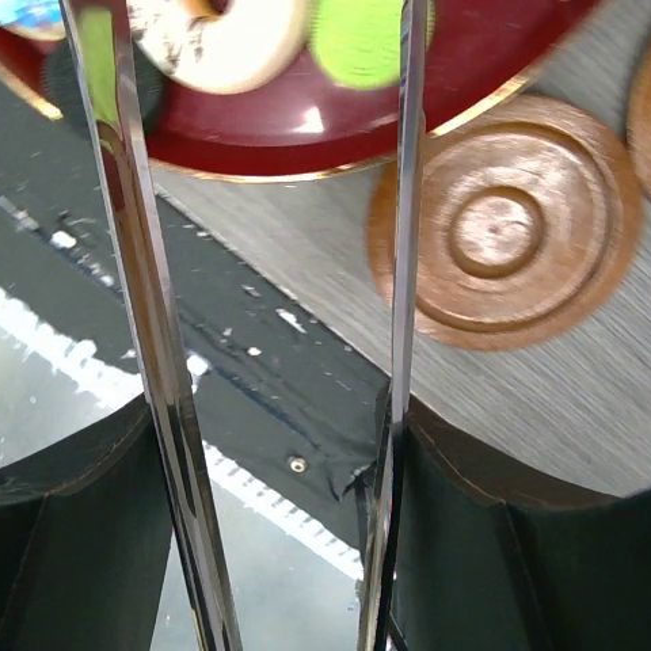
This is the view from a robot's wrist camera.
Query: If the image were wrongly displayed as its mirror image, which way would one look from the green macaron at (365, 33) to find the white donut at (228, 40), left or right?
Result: right
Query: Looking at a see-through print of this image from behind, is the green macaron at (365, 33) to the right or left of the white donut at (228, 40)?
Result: left
